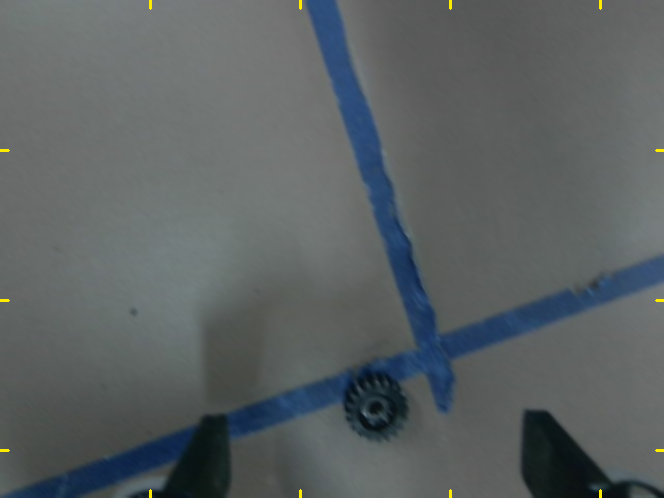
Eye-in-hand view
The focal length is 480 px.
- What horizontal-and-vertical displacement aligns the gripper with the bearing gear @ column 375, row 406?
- You'd go 0.2 centimetres right and 0.2 centimetres up.
